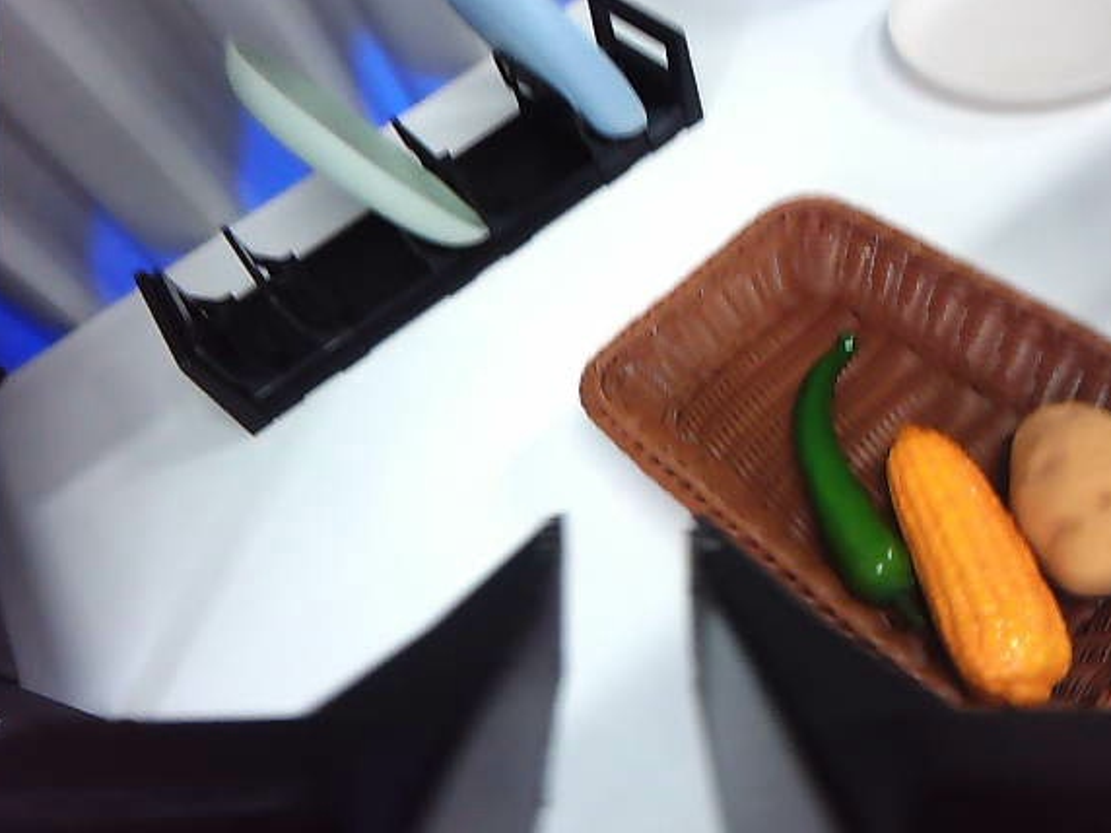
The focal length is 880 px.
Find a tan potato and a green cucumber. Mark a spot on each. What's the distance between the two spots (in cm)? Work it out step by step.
Tan potato: at (1094, 494), depth: about 36.1 cm
Green cucumber: at (840, 486), depth: about 42.5 cm
Offset in the image plane: about 8.8 cm
Depth offset = 42.5 - 36.1 = 6.4 cm
Distance = sqrt(offset in the image plane^2 + depth offset^2) = sqrt(8.8^2 + 6.4^2) = 10.9 cm
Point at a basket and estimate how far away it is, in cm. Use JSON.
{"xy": [770, 311], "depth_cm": 52.9}
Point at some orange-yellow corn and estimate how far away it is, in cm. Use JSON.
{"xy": [977, 560], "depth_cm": 37.1}
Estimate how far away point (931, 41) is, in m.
0.655
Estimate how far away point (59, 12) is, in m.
0.583
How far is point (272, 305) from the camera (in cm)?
63.4
